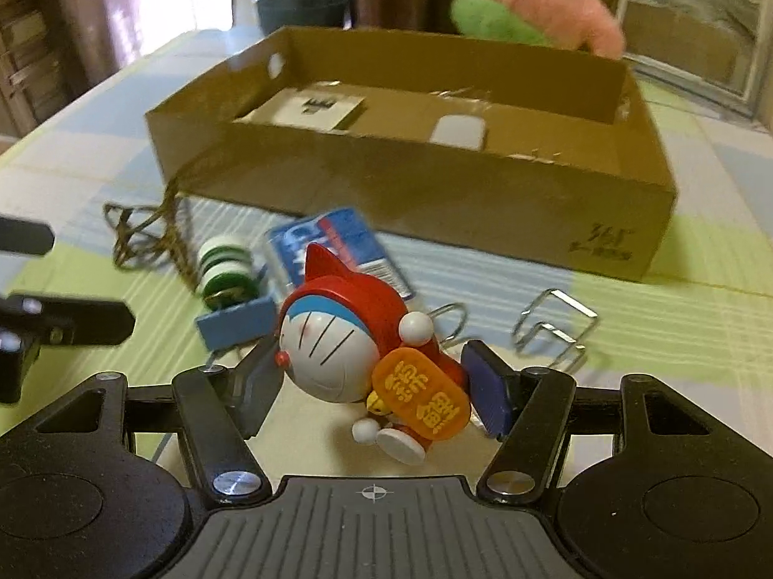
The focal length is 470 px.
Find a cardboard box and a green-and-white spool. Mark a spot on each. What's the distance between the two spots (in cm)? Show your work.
Cardboard box: pixel (569, 184), depth ≈ 22.0 cm
Green-and-white spool: pixel (226, 271), depth ≈ 22.7 cm
Difference in the image plane ≈ 17.7 cm
Depth difference = 22.7 − 22.0 = 0.7 cm
Straight-line distance = √(difference in the image plane² + depth difference²) = √(17.7² + 0.7²) = 17.7 cm
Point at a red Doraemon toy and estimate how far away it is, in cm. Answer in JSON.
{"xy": [351, 341], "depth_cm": 12.2}
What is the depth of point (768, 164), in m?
0.345
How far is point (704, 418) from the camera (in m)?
0.065
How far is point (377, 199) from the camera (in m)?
0.269
